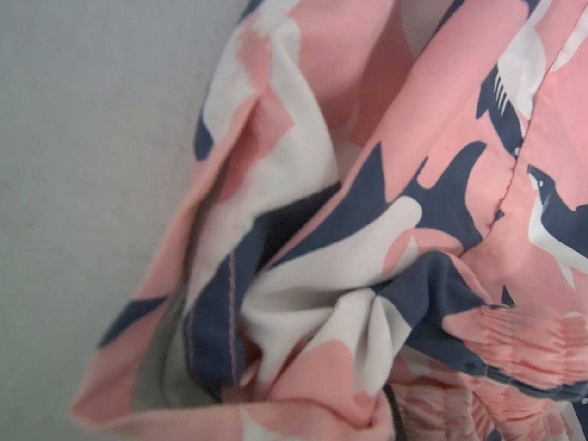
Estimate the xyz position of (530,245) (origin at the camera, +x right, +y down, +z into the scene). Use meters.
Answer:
(0.110, 0.011, 0.128)

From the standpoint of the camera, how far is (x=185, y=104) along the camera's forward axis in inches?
3.21

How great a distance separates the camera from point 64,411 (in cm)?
8.7

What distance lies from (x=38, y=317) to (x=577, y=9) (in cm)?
19.9

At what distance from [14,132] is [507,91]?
14.2 cm

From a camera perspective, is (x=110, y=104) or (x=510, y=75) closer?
(x=110, y=104)

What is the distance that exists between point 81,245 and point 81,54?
39mm

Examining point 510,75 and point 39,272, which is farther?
point 510,75

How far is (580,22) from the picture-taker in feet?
0.359

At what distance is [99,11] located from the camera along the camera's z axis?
7.3 cm

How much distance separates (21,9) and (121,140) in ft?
0.086

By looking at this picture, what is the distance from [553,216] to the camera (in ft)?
0.435

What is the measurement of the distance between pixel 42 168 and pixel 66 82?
18 mm

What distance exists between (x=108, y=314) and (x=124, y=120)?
1.74 inches

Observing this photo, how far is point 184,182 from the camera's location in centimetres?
8.5

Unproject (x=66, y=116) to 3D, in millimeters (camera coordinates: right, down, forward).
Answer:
(-47, -21, 75)

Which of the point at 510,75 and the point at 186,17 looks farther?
the point at 510,75

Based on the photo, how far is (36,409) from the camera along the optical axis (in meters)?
0.085

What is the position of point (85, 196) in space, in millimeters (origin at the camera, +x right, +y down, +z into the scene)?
(-46, -5, 79)

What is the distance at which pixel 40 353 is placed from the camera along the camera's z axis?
83mm

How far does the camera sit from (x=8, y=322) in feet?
0.260
